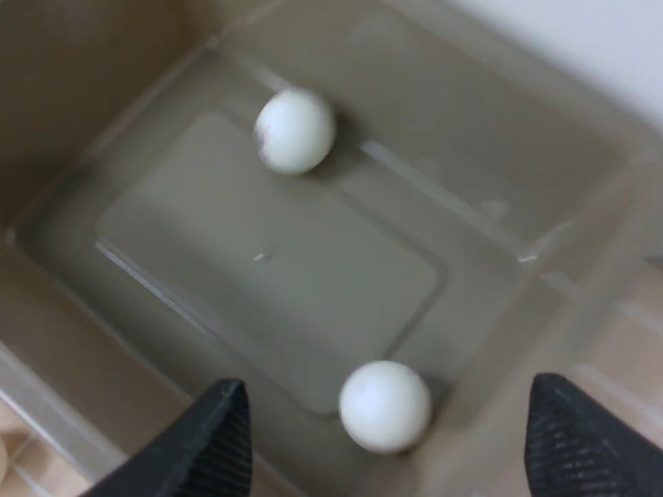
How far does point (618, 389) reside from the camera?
0.30m

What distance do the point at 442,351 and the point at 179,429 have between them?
0.23 meters

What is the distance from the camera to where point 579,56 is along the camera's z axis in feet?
0.83

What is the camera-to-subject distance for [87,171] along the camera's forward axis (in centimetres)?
36.7

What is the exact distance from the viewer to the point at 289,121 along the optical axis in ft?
1.07

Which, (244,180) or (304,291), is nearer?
(304,291)

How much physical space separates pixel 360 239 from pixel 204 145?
4.24 inches

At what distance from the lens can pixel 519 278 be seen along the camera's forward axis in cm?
32.2

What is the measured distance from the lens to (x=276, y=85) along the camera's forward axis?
1.229ft

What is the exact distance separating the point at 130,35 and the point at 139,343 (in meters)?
0.17

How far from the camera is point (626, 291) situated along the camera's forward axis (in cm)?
22.6

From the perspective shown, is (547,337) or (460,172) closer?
(547,337)

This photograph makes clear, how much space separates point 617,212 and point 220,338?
197 millimetres

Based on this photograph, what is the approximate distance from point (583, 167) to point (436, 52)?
8.1 centimetres

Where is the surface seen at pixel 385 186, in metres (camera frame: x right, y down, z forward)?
(0.030, -0.035, 0.348)

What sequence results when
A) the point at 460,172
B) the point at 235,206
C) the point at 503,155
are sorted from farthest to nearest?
1. the point at 235,206
2. the point at 460,172
3. the point at 503,155

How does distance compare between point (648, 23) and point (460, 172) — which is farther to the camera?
point (460, 172)

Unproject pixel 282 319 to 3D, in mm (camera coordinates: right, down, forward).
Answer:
(-25, 37, 324)

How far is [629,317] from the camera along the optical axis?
0.32 meters

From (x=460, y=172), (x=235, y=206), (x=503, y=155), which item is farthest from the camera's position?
(x=235, y=206)

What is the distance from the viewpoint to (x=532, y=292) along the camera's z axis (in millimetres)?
311

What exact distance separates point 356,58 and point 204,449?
0.837 feet

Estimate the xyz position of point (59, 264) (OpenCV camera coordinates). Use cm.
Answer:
(-14.6, 0.9, 34.7)
